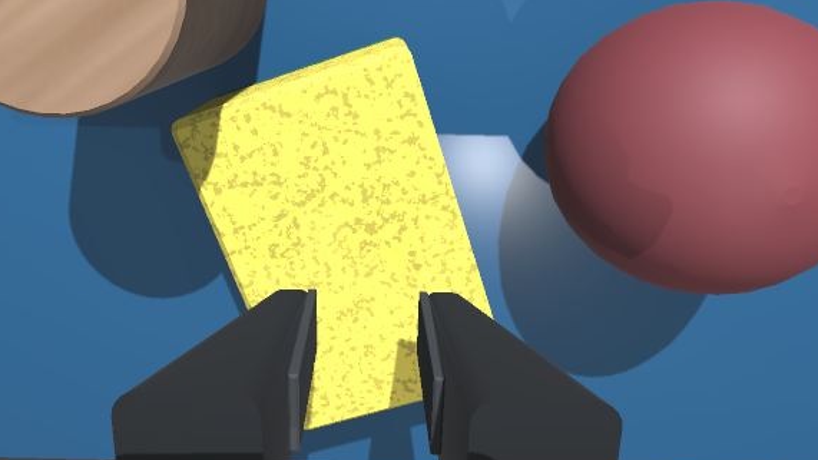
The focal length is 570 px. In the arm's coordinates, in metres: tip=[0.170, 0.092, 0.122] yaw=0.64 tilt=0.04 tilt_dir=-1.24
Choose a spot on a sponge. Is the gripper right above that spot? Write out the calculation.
Sponge: at (337, 214)
Going straight down, the gripper lands at: (369, 267)
Gap right in the picture ≈ -0.007 m
Gap up in the picture ≈ 0.014 m
Picture right, in the arm's axes = (cos(yaw), sin(yaw)) = (cos(0.64), sin(0.64)) = (0.802, 0.597)
Picture up, in the arm's axes = (-sin(yaw), cos(yaw)) = (-0.597, 0.802)
Move = gap right × picture right + gap up × picture up = -0.007 × (0.802, 0.597) + 0.014 × (-0.597, 0.802) = (-0.014, 0.007) m
New position = tip + move = (0.170, 0.092) + (-0.014, 0.007) = (0.156, 0.099) m
Distance to move = √((-0.014)² + 0.007²) = 0.016 m
Lined up (within 0.02 m)? 0.016 < 0.02, so yes
